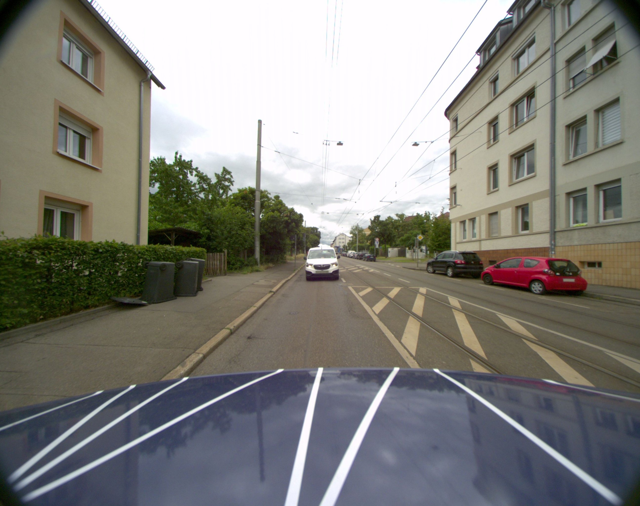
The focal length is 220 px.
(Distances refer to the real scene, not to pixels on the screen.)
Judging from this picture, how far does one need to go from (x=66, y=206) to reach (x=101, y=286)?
3906mm

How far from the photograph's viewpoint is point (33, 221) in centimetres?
583

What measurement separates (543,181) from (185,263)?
1764 centimetres

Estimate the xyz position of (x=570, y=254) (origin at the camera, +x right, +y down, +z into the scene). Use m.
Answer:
(11.87, -0.03, 10.69)

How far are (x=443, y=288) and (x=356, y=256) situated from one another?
133 ft

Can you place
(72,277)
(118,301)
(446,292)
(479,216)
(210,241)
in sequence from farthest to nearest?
(479,216)
(210,241)
(446,292)
(118,301)
(72,277)

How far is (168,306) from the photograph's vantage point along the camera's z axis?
5833 mm

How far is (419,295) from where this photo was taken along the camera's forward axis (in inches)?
345

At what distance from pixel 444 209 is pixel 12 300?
2402 inches

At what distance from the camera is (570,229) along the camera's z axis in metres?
10.9

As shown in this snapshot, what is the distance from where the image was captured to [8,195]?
17.4ft

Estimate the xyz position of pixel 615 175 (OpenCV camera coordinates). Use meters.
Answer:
(11.94, -3.23, 9.11)

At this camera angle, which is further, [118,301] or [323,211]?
[323,211]

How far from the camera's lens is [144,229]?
9416mm

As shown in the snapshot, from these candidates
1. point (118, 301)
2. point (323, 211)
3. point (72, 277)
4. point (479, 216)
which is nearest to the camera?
point (72, 277)

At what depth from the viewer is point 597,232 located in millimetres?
9703

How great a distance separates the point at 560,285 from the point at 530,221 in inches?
247

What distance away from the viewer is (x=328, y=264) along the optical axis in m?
11.6

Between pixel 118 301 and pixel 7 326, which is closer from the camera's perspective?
pixel 7 326

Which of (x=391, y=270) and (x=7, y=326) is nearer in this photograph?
(x=7, y=326)

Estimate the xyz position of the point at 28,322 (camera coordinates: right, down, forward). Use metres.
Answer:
(-4.72, 1.07, 3.62)

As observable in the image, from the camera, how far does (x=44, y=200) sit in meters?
6.00

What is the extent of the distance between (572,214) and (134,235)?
19736 mm
